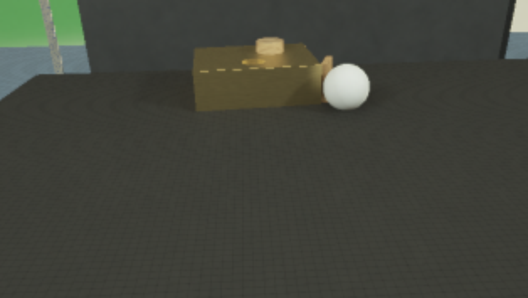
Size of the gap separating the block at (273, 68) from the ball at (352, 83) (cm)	0.9
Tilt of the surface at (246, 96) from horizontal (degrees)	90
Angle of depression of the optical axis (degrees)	24
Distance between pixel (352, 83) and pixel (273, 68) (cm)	11.9
